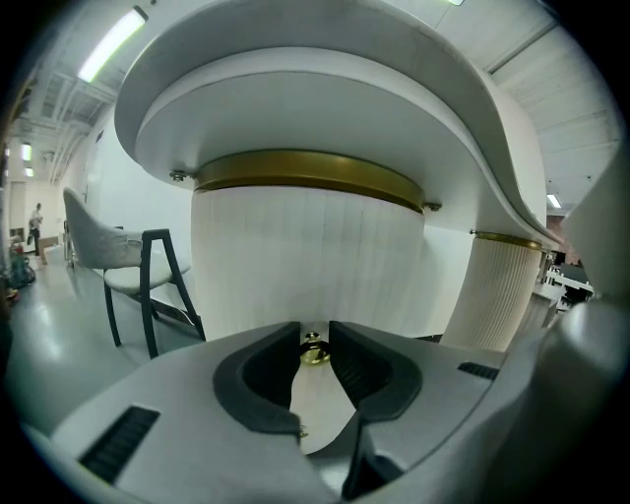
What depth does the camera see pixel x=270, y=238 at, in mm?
99 millimeters

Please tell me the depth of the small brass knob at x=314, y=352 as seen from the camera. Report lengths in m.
0.098 meters

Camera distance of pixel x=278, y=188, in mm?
96 millimeters

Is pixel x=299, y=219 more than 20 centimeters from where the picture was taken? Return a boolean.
False

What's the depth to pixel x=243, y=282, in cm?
10.3 centimeters

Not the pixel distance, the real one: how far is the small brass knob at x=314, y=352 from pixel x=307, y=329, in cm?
1.9 centimeters

